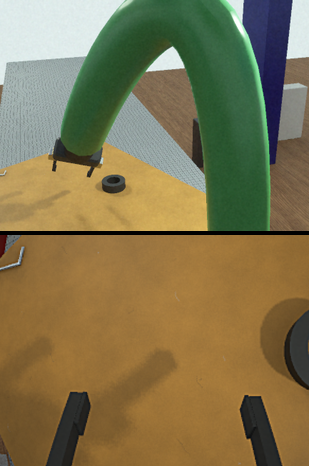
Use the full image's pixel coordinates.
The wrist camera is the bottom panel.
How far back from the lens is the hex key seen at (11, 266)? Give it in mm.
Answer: ~244 millimeters.
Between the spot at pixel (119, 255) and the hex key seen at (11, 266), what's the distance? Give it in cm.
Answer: ~13.6 centimeters.
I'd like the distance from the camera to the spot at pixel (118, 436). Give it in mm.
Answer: ~184 millimeters.
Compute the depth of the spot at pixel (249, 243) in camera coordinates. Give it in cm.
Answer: ~17.3 centimeters.
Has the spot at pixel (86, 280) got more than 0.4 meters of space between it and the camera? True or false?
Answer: False.
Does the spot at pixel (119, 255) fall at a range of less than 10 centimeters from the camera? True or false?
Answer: False.
